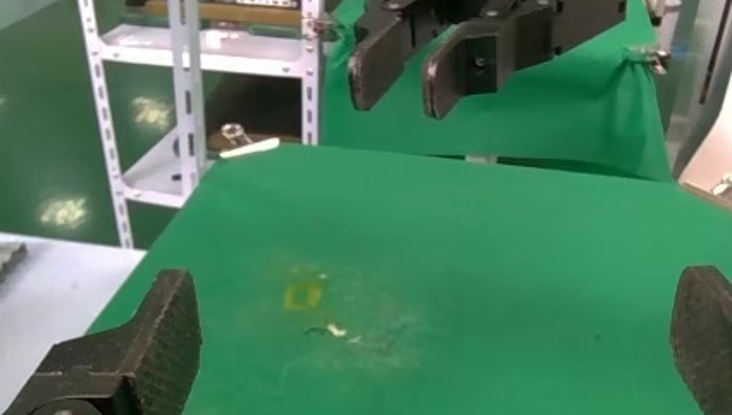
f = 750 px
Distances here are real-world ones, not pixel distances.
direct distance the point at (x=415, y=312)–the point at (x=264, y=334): 0.13 m
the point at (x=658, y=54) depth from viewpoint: 1.37 m
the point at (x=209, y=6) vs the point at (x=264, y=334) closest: the point at (x=264, y=334)
